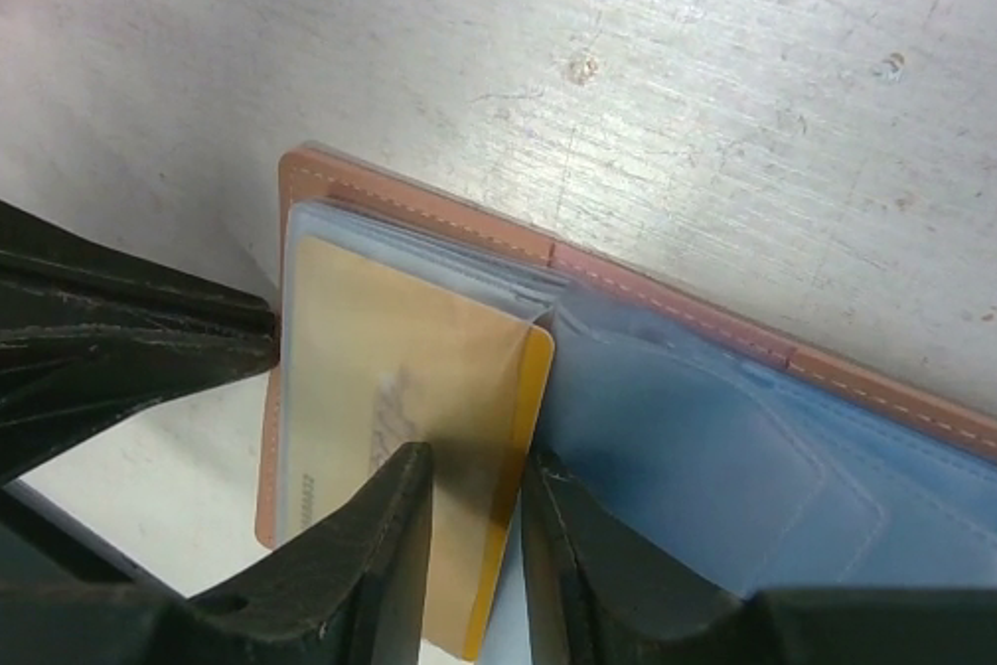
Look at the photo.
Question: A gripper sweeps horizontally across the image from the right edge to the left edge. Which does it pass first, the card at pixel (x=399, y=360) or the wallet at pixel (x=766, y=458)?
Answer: the wallet

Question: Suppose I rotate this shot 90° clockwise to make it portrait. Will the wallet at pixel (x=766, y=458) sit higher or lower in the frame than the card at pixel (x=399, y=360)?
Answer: lower

